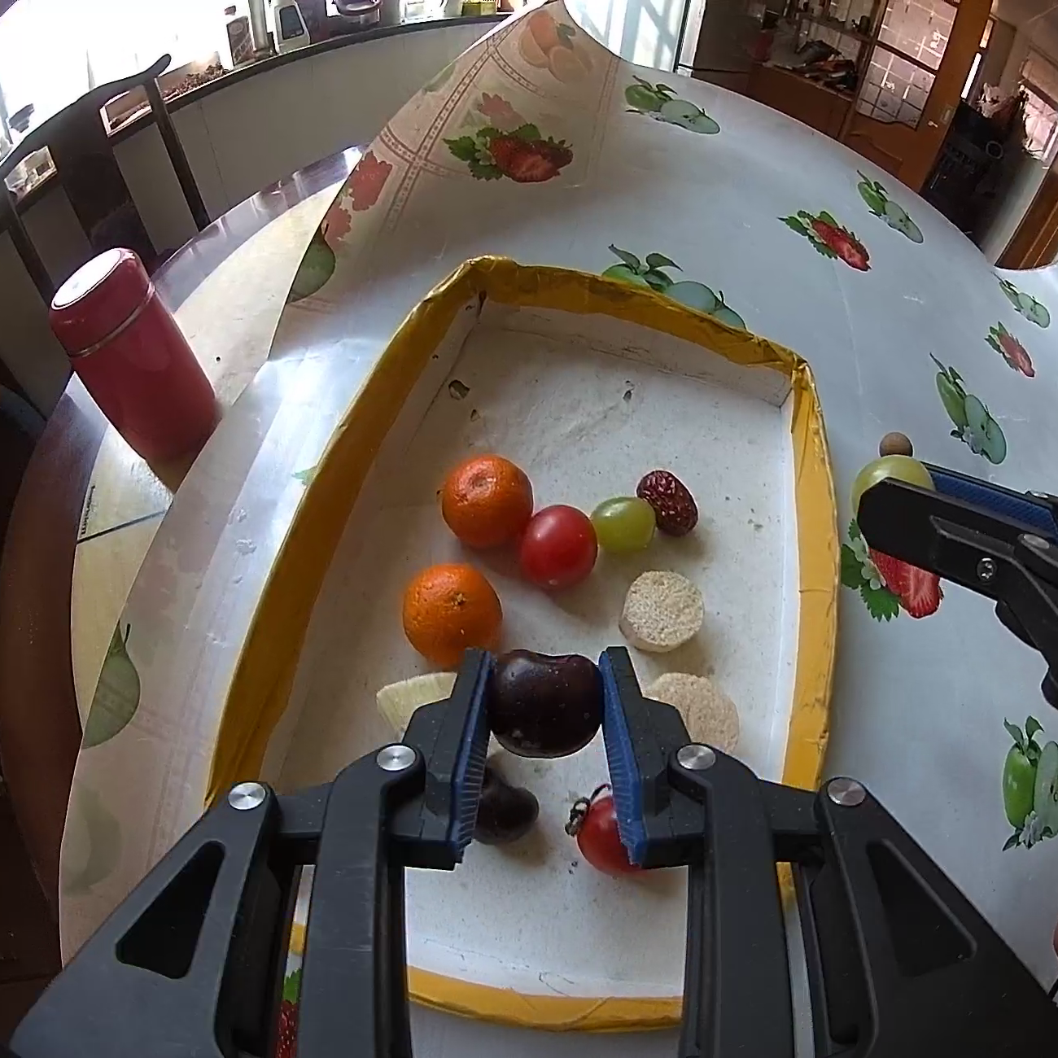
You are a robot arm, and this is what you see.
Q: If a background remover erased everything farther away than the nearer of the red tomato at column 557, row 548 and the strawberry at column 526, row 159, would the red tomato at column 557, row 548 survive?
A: yes
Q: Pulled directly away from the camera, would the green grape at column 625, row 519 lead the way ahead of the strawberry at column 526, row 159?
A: no
